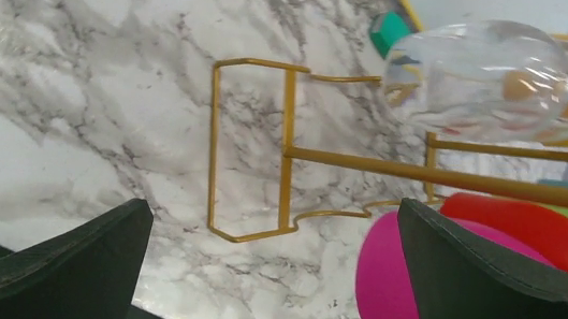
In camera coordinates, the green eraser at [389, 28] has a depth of 49 cm.
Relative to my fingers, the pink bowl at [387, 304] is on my right.
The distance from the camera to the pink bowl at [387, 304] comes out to 24 cm.
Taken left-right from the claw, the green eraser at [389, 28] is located 12 cm to the right.
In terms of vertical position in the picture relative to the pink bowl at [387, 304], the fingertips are further up.
